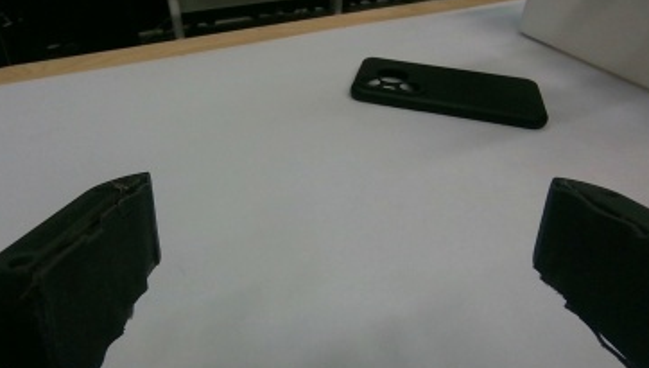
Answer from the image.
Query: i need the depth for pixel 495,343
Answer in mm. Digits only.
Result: 183
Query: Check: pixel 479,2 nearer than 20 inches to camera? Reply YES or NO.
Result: NO
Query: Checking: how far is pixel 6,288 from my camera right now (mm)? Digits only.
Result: 53
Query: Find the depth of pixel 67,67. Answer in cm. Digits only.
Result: 41.4
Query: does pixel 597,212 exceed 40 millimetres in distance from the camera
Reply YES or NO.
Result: YES
